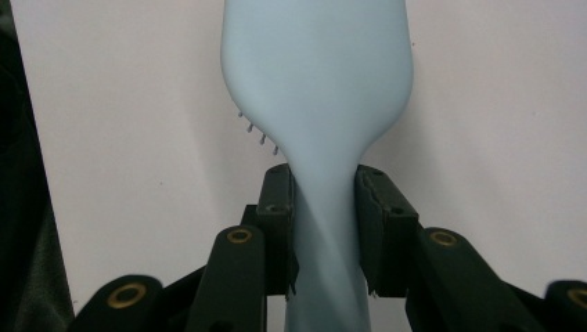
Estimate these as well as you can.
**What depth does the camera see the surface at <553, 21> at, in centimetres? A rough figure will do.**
18 cm

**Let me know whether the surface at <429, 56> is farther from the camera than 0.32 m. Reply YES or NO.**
NO

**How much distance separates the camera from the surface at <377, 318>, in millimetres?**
134 mm

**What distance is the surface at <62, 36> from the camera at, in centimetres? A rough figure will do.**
17 cm

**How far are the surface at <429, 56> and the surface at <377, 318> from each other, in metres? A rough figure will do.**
0.15 m

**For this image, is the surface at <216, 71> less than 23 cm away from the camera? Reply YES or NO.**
YES

